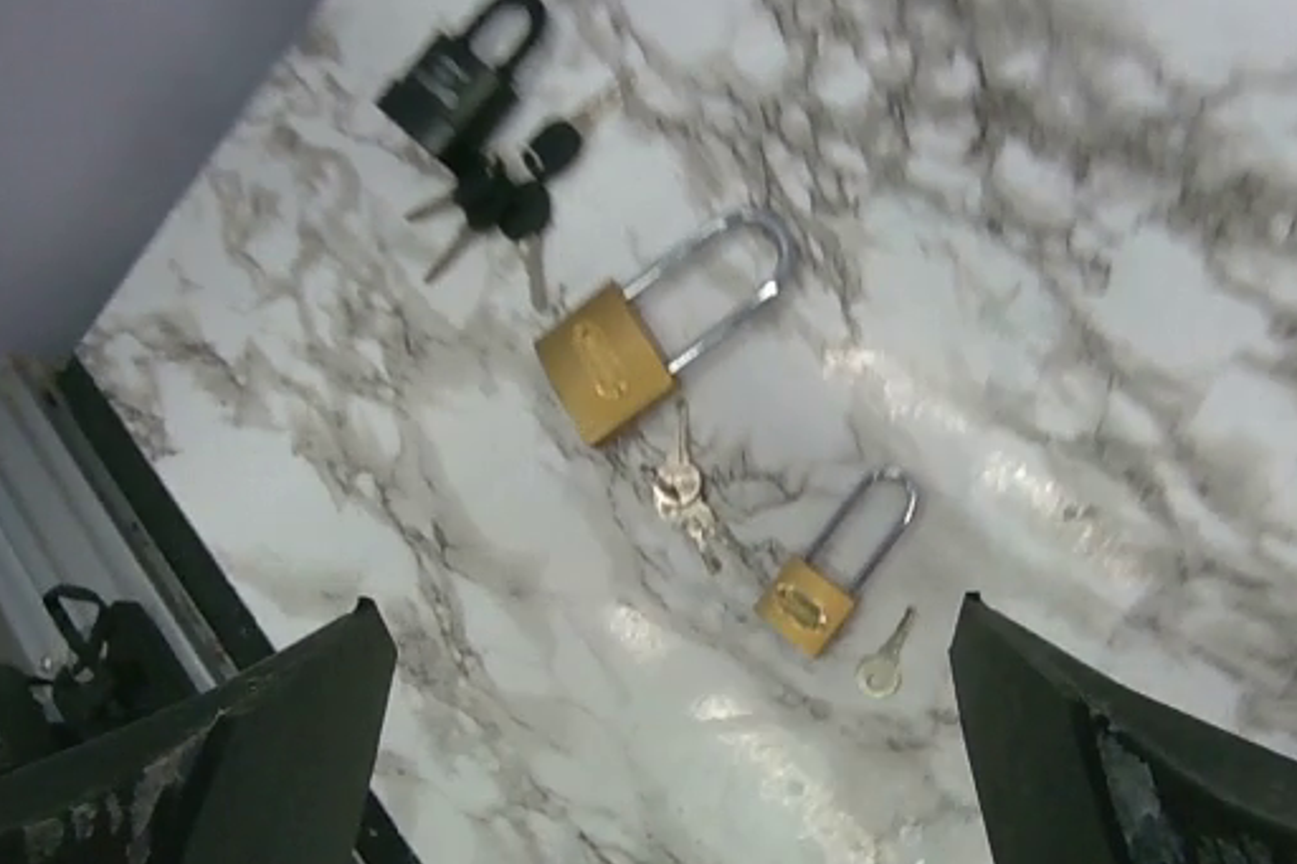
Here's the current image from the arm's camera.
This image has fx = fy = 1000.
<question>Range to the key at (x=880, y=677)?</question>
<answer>Roughly 35.7 cm from the viewpoint.</answer>
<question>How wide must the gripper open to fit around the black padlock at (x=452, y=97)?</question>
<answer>Approximately 4.9 cm.</answer>
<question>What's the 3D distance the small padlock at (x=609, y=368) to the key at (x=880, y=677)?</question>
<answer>About 16.3 cm, straight-line.</answer>
